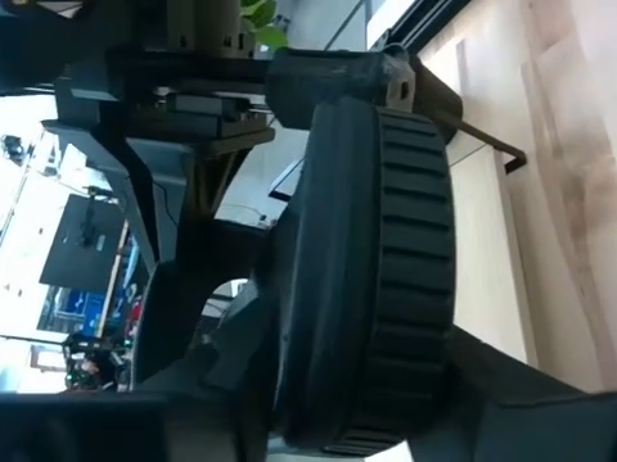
Point (x=176, y=95) has a depth from the camera of six inches.
Of point (x=401, y=72) and point (x=489, y=443), the one with the larger depth is point (x=401, y=72).
From the camera's viewpoint, the farther of point (x=480, y=105) and point (x=300, y=84) is point (x=480, y=105).
From the viewpoint, point (x=82, y=349) is farther than point (x=562, y=322) by approximately one hundred three inches.
From point (x=562, y=322) to point (x=82, y=349) it is one hundred thirty inches.
